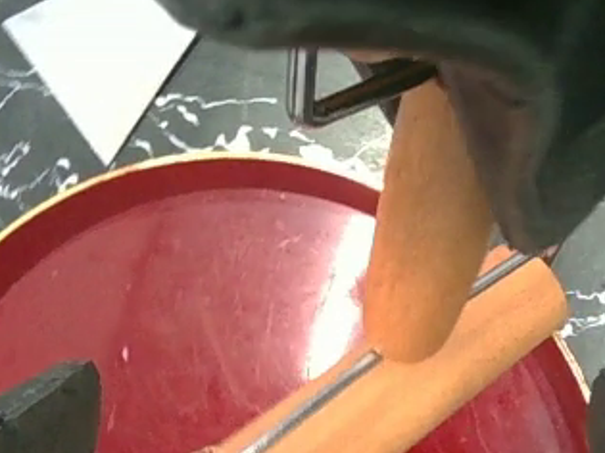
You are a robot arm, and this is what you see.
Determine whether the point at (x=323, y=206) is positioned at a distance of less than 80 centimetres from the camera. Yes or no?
Yes
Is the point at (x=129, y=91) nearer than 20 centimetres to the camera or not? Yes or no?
No
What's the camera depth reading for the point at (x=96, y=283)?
35.6 centimetres
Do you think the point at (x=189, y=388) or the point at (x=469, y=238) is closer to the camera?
The point at (x=469, y=238)
